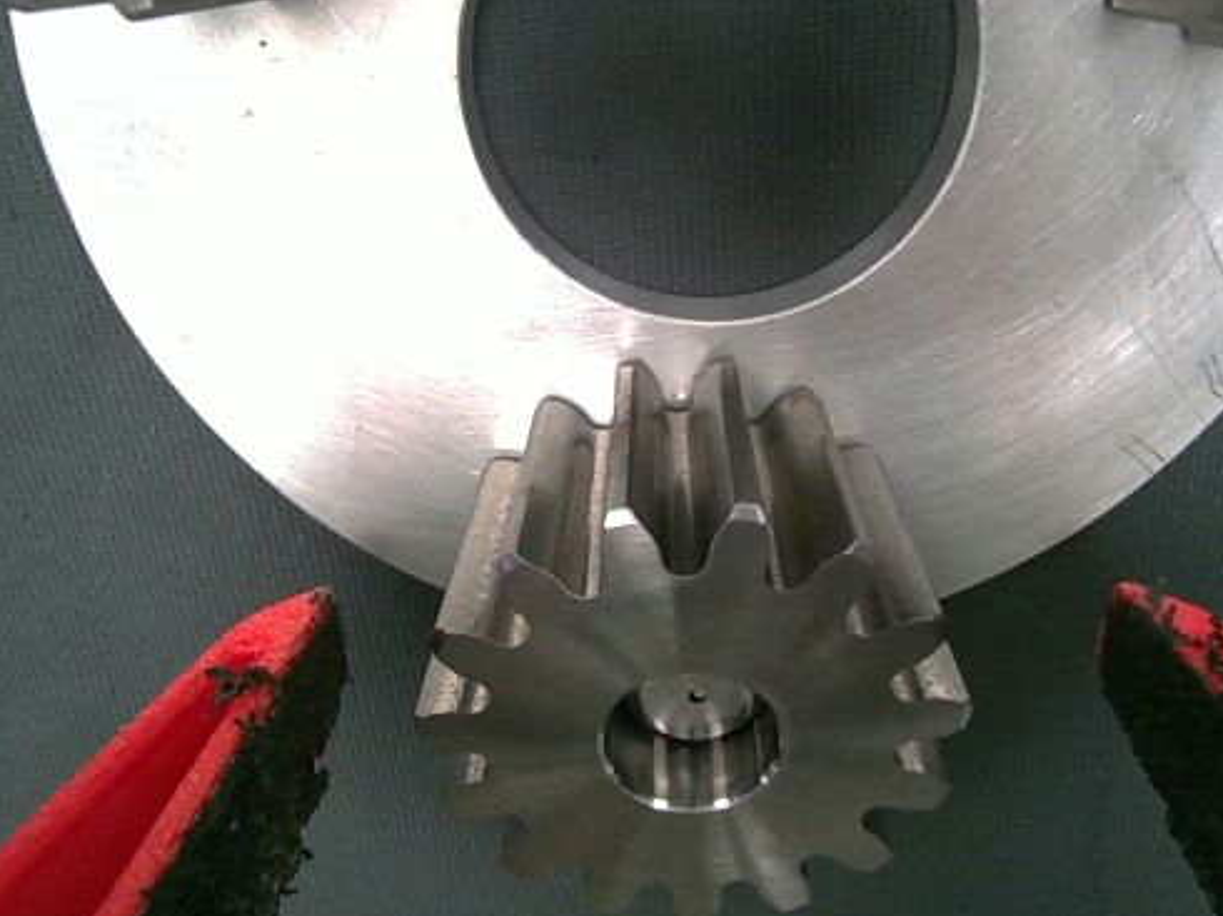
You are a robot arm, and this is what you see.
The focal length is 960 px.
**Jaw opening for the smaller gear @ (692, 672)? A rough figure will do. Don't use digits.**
Forty-five millimetres.

